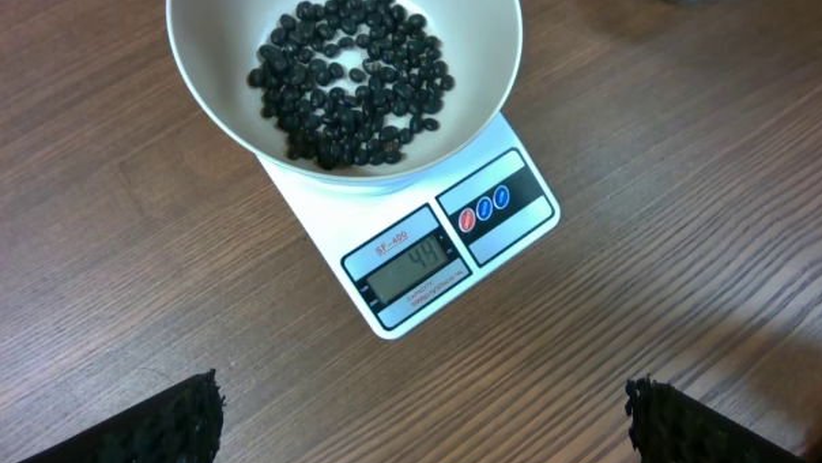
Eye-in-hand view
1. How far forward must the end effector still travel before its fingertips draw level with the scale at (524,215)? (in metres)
0.208m
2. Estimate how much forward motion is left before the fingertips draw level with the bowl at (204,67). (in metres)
0.161m
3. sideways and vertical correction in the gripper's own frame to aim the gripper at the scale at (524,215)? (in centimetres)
Right: 6.0cm / down: 4.2cm
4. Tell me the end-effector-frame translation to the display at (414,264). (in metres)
Left: 0.014m / down: 0.064m / forward: 0.178m
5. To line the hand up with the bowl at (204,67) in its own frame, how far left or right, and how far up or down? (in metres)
Left: 0.114m / up: 0.056m
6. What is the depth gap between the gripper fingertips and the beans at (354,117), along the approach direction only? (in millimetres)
195mm
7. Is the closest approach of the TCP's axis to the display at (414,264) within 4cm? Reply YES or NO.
NO
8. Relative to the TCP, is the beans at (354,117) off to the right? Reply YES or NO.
NO
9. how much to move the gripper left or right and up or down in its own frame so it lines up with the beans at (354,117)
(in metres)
Left: 0.048m / up: 0.025m
